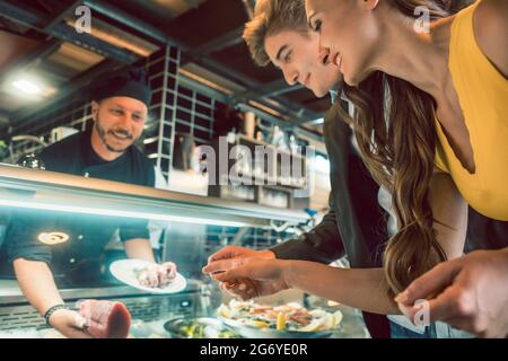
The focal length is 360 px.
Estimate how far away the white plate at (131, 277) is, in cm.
106.6
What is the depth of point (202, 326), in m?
1.052
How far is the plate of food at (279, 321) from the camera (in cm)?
107.3
